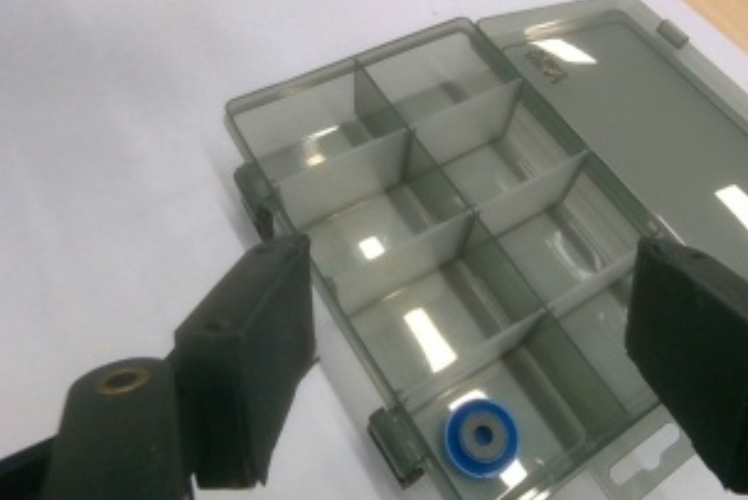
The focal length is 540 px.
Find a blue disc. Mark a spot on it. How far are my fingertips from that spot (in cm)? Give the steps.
Where the fingertips would meet: at (464, 265), depth ≈ 11.2 cm
Blue disc: at (478, 427), depth ≈ 20.8 cm
Forward = object depth − fingertip depth = 20.8 − 11.2 = 9.6 cm
Right of the fingertips ≈ 1.3 cm
Down from the fingertips ≈ 6.9 cm
Distance = √(forward² + right² + down²) = √(9.6² + 1.3² + 6.9²) = 11.9 cm
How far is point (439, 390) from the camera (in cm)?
20.6
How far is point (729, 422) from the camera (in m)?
0.07
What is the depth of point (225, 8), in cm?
31.6
